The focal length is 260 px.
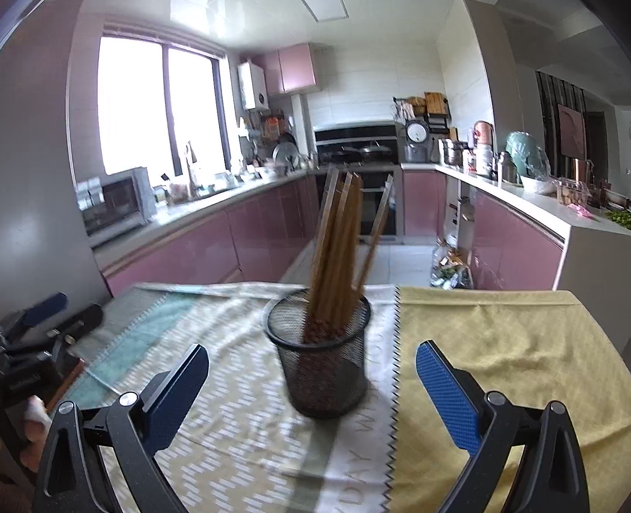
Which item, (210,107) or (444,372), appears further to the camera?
(210,107)

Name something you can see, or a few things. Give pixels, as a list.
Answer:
- black mesh holder [320,353]

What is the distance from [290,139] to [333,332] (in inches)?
116.57

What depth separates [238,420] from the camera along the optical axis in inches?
8.04

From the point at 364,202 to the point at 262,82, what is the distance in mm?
1728

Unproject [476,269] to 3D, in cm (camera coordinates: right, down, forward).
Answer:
(87.6, 5.3, 119.9)

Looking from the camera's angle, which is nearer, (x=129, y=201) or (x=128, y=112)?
(x=129, y=201)

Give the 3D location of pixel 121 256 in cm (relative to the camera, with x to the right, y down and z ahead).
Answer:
(-60.4, -1.3, 63.4)

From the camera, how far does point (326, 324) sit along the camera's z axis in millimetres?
217

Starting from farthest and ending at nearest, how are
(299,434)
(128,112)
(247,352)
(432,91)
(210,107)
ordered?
1. (432,91)
2. (210,107)
3. (128,112)
4. (247,352)
5. (299,434)

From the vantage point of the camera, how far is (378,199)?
7.687 feet

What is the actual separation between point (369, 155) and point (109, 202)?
7.252 feet

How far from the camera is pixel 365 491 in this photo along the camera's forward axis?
0.127 meters

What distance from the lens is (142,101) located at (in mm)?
1229

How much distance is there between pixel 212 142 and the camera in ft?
6.947

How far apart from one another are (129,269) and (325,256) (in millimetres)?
738

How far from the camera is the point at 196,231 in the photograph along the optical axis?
994 mm

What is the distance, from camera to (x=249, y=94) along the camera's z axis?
216.4 centimetres
